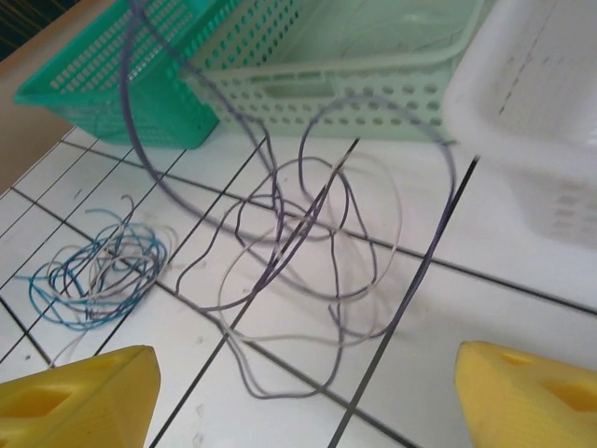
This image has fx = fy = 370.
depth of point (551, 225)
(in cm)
Looks like 19.7 cm.
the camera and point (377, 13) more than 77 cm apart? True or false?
false
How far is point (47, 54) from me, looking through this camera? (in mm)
The camera is 611 mm from point (47, 54).
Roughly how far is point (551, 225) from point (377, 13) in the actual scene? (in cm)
Approximately 34.3 cm.
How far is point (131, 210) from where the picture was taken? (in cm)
Looks like 39.1 cm.
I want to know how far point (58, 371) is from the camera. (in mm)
Roughly 77 mm.
